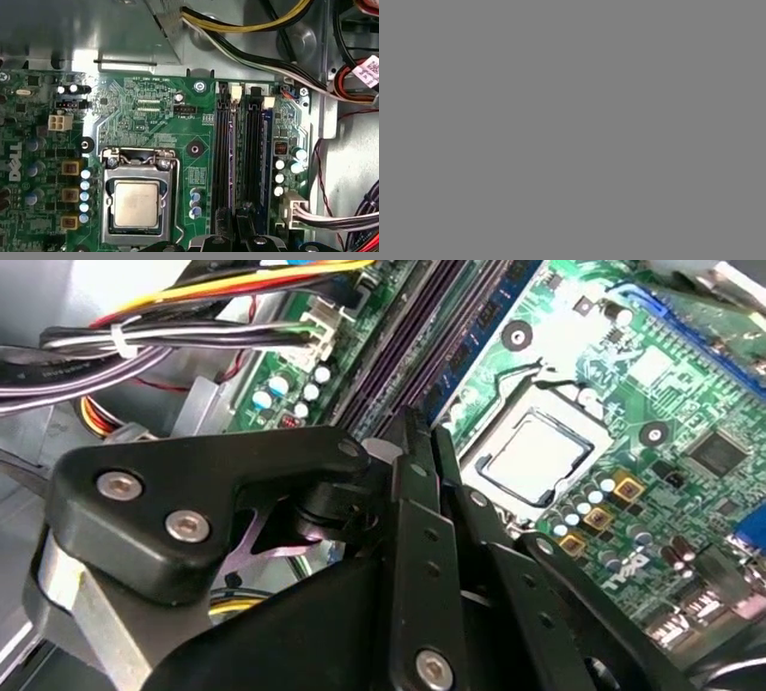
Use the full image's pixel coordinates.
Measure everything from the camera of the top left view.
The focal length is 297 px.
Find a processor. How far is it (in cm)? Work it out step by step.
Pixel: (137, 205)
Endpoints: (134, 228), (136, 180)
Apparent size = √((136 - 134)² + (228 - 180)²) = 48 px
Actual size ≈ 3.3 cm
Depth = focal length × actual size / apparent size = 297 × 3.3 / 48 = 20.4 cm
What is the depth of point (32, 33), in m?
0.124
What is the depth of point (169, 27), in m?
0.128
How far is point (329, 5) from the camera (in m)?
0.215
